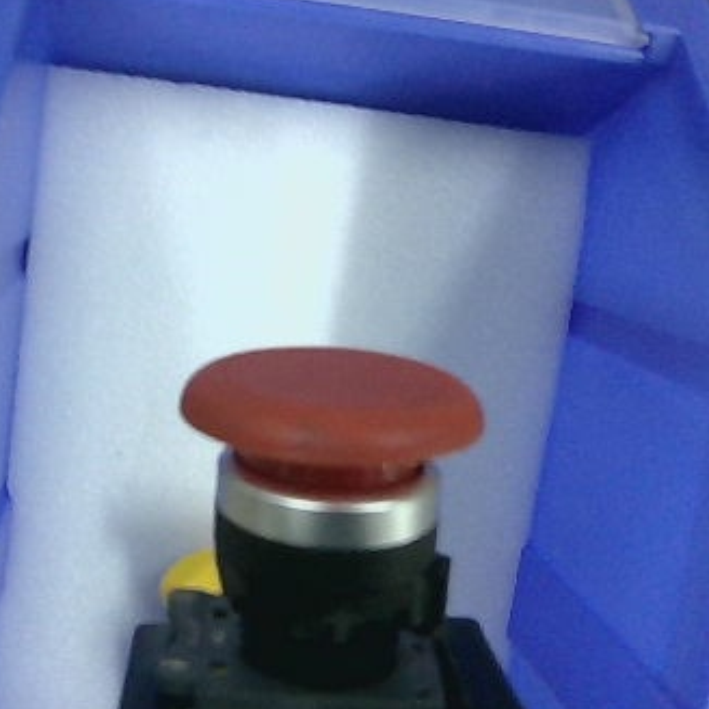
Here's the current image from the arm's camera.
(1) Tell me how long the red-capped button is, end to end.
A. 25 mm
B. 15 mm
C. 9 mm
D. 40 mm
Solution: D
